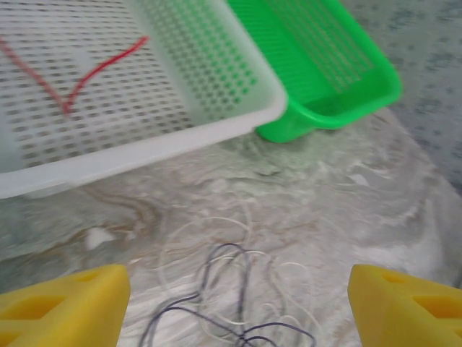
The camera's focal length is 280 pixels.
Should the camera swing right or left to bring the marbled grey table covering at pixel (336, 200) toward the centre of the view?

right

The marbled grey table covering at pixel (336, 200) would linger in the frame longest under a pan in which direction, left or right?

right

